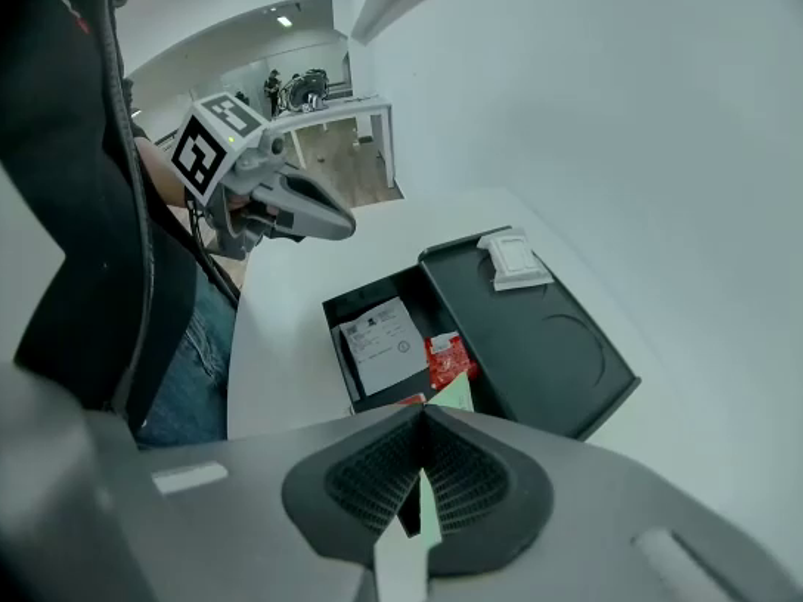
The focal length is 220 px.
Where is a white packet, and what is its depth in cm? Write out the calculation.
Location: (512, 258)
Endpoints: (502, 231), (525, 286)
Size in the image = √((525 − 502)² + (286 − 231)²) = 60 px
Actual size ≈ 6.9 cm
Depth = focal length × actual size ÷ size in the image = 220 × 6.9 ÷ 60 = 25.3 cm
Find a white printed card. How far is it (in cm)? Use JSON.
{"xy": [384, 341], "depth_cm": 25.5}
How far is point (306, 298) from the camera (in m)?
0.310
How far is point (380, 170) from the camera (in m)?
2.260
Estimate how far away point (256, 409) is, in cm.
21.6
